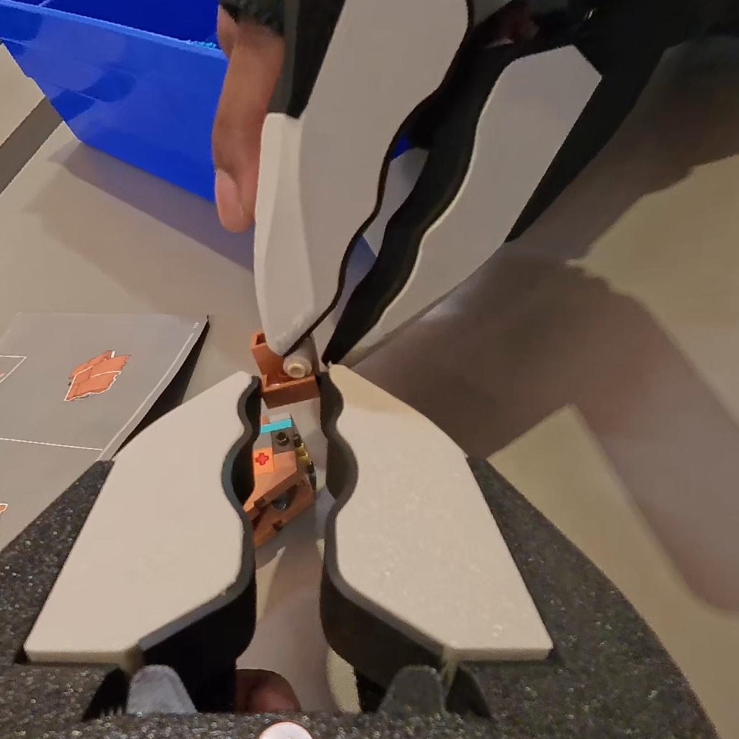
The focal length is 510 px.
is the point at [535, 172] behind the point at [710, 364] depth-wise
no
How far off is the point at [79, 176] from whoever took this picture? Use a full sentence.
Measured from the camera, the point at [79, 176] is 0.35m away.
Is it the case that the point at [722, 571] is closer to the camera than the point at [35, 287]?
yes
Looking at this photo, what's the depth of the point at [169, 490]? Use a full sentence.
The camera is separated from the point at [169, 490] by 0.08m.
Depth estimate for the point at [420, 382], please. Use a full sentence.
From the lens, the point at [420, 382] is about 0.22m away.
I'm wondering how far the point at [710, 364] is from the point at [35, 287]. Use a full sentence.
The actual distance between the point at [35, 287] and the point at [710, 364] is close to 0.35m.
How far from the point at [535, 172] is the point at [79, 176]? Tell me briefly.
Straight-line distance, the point at [79, 176] to the point at [535, 172]: 0.35m.
